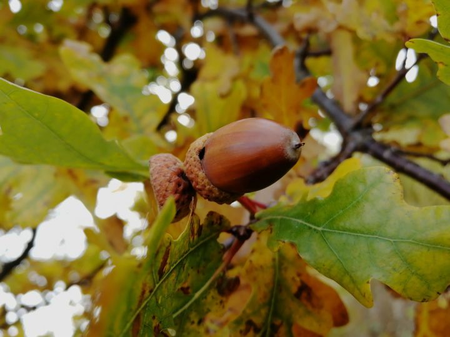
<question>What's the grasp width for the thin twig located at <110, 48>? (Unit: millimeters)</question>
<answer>9 mm</answer>
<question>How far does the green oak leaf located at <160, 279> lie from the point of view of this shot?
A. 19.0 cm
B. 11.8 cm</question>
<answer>A</answer>
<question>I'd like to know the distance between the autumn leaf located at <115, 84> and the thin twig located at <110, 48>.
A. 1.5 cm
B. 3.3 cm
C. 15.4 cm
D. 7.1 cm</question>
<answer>C</answer>
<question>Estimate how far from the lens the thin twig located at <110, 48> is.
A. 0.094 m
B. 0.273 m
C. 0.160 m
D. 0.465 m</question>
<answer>D</answer>
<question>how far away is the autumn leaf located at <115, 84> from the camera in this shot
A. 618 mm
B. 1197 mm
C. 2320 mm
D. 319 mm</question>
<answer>D</answer>
